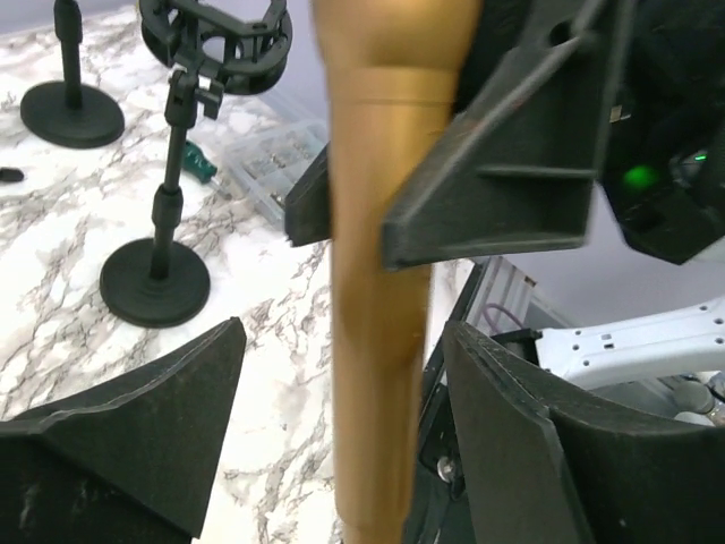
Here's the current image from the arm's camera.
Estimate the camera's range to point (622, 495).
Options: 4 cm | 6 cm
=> 6 cm
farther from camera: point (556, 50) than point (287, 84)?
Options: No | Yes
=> No
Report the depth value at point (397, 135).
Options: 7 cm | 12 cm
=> 12 cm
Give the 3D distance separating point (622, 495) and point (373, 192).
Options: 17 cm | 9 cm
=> 9 cm
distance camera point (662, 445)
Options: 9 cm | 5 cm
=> 5 cm
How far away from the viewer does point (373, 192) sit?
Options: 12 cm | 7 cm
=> 12 cm
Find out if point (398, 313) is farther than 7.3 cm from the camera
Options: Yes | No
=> Yes
